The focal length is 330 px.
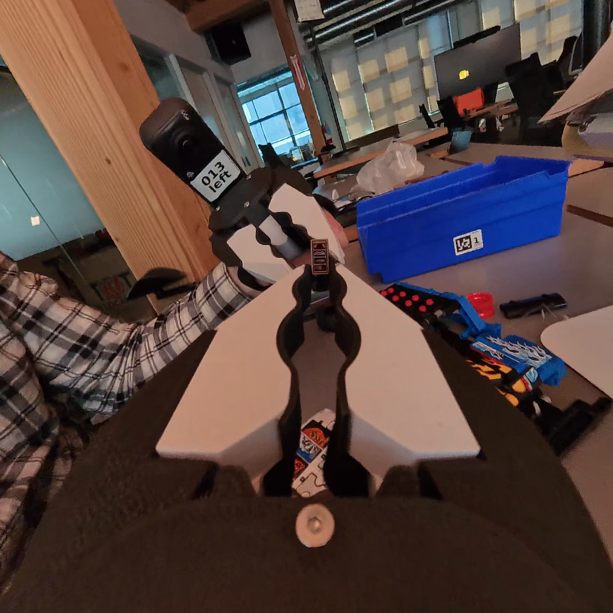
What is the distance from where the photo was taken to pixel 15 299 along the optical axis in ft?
1.225

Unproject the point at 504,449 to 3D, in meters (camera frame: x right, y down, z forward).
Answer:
(0.039, 0.028, 0.063)

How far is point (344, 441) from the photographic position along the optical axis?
0.078 metres

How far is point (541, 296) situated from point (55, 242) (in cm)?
317.0

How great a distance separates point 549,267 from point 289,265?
37.5cm

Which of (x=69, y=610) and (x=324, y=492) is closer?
(x=69, y=610)

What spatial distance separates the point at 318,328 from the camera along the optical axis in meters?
0.469

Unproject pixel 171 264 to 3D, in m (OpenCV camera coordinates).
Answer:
(-0.302, -0.096, 0.762)

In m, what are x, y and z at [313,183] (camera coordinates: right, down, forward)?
(0.062, -0.828, 2.182)

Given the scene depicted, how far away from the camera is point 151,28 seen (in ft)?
11.411

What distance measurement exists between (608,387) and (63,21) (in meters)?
0.908

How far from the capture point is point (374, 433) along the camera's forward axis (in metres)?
0.068

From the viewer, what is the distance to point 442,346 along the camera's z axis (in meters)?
0.088

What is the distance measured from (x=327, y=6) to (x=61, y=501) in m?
6.519

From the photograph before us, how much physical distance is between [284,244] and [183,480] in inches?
9.24

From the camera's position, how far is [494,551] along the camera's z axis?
1.84 inches

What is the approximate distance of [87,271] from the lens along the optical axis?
2773 mm

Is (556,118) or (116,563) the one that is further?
(556,118)

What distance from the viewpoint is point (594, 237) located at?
426 millimetres

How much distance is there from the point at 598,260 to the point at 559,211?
0.102 meters

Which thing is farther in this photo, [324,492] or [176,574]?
[324,492]
